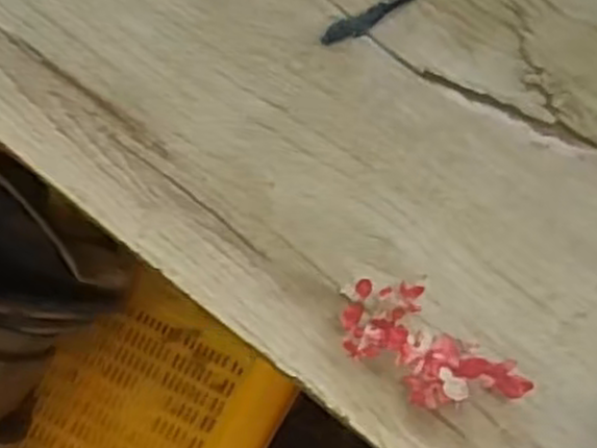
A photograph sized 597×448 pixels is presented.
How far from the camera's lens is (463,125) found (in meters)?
0.333

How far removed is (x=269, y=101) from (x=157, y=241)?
7.3 centimetres

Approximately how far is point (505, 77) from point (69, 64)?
0.587 ft

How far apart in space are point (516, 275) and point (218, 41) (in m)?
0.153

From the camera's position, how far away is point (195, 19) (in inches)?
13.64

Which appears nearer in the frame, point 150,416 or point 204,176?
point 204,176

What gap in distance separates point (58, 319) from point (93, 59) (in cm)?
41.8

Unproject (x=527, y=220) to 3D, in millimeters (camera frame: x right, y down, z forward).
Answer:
(89, -1, 321)

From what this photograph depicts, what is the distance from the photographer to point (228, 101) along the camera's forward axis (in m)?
0.335

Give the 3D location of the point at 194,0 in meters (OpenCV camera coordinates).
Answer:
(-0.044, -0.094, 0.349)

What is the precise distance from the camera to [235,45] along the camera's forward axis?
34.3 cm

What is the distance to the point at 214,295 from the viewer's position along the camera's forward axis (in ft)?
1.016

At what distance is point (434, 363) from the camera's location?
0.996 feet

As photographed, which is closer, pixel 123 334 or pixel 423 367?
pixel 423 367

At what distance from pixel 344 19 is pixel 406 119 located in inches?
1.95

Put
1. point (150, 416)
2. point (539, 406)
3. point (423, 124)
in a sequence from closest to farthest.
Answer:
point (539, 406), point (423, 124), point (150, 416)

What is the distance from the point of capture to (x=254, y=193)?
0.322 meters

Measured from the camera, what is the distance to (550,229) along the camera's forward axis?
0.319 m

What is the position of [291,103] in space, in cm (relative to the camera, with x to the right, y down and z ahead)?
(-0.3, -4.9, 33.4)

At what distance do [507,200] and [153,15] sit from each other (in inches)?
6.48

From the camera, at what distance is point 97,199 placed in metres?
0.320

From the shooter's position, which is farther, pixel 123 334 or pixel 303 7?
pixel 123 334

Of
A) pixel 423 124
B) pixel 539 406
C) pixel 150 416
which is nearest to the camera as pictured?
pixel 539 406
